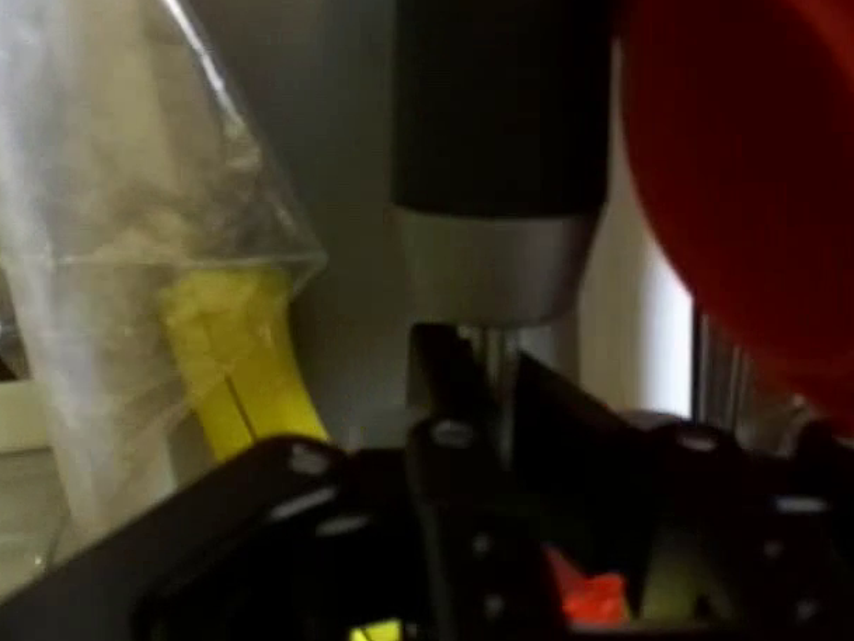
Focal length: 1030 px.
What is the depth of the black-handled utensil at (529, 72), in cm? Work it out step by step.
Actual size ≈ 2.9 cm
Endpoints: (391, 66), (611, 77)
Size in the image = √((611 − 391)² + (77 − 66)²) = 220 px
Distance = focal length × actual size / size in the image = 1030 × 2.9 / 220 = 13.6 cm
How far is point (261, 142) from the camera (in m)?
0.19
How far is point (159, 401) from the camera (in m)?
0.19
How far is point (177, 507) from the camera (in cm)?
11.1
